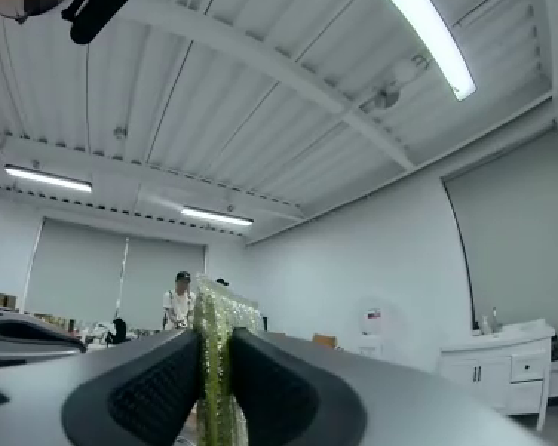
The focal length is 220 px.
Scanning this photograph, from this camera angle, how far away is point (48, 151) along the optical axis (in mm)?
1696

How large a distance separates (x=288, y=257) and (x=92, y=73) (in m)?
4.052

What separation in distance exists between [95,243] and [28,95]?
3.193 meters

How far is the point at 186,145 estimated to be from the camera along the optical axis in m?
2.256

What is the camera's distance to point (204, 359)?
0.090 m

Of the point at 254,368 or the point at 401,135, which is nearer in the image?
the point at 254,368

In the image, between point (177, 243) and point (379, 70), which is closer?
point (379, 70)

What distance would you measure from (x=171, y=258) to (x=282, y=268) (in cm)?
238.5

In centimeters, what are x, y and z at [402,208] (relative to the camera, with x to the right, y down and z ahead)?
(165.9, -19.0, 298.9)

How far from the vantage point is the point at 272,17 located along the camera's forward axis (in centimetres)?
118.8

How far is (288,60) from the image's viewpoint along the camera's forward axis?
1472 mm

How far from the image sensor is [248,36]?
127.5cm

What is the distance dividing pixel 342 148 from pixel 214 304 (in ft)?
9.093

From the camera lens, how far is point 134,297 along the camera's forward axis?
3.713m

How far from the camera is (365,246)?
3290 mm

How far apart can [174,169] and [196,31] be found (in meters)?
1.891

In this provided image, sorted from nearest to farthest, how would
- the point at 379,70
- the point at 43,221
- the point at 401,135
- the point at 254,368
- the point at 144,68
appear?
the point at 254,368 → the point at 144,68 → the point at 379,70 → the point at 401,135 → the point at 43,221

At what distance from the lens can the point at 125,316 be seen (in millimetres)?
3488

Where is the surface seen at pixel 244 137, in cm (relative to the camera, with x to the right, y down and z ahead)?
(-33.8, -90.8, 226.8)

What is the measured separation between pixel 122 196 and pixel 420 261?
4.485m

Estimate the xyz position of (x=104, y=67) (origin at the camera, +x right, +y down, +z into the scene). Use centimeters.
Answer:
(-128.0, -126.2, 119.5)

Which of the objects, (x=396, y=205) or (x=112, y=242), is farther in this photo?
(x=112, y=242)

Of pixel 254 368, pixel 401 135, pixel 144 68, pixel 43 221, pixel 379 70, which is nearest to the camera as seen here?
pixel 254 368
